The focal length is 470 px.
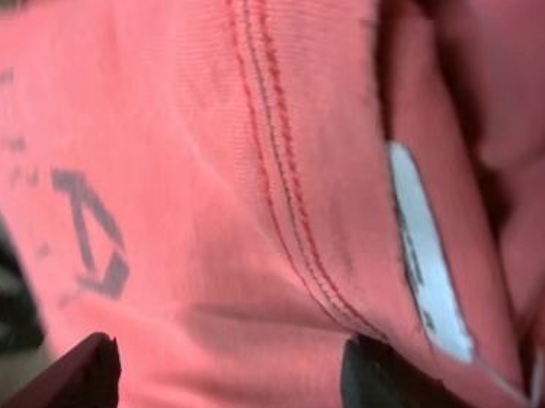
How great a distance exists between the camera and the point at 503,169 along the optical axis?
7.6 centimetres

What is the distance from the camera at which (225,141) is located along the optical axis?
89 mm

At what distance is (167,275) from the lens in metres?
0.123

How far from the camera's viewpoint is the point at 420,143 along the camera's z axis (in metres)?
0.075

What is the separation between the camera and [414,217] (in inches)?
3.07

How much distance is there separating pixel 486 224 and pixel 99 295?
11.9 centimetres

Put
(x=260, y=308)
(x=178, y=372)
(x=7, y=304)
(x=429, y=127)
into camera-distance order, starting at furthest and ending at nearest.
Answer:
1. (x=7, y=304)
2. (x=178, y=372)
3. (x=260, y=308)
4. (x=429, y=127)

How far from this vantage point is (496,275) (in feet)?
0.251

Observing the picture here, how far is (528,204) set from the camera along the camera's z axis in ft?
0.248

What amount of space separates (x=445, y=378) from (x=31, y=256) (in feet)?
0.503

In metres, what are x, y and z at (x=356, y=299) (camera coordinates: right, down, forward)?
(0.015, 0.017, 0.088)

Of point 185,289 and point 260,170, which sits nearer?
point 260,170

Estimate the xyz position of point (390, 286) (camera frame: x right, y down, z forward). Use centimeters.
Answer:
(2.0, 1.4, 8.3)

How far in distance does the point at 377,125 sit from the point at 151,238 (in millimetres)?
73

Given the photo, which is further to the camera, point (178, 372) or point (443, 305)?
point (178, 372)

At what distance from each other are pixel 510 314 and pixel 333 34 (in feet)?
0.170

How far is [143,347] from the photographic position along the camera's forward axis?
0.462 feet

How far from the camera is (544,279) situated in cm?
7.6

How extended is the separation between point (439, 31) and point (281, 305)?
6.2cm

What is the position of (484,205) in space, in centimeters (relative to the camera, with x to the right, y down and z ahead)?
(3.3, 0.0, 7.8)

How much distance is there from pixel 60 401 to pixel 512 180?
0.246 ft

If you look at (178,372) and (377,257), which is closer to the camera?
(377,257)

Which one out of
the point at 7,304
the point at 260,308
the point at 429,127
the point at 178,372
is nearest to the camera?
the point at 429,127
